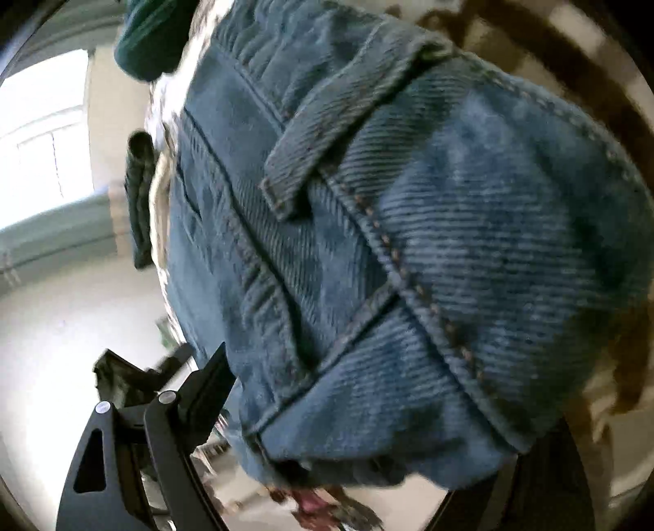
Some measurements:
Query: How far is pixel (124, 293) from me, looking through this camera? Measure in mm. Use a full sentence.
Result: In camera coordinates, pixel (124, 293) has a depth of 1710 mm.
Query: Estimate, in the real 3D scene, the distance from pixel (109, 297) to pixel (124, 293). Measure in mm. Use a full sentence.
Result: The straight-line distance between pixel (109, 297) and pixel (124, 293) is 161 mm.
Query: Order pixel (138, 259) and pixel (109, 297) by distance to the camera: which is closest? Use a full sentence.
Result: In the depth comparison of pixel (138, 259) and pixel (109, 297), the closer one is pixel (138, 259).
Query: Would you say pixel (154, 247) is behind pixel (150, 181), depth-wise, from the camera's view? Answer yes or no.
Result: Yes.
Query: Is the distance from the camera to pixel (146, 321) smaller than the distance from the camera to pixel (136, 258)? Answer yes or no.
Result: No.
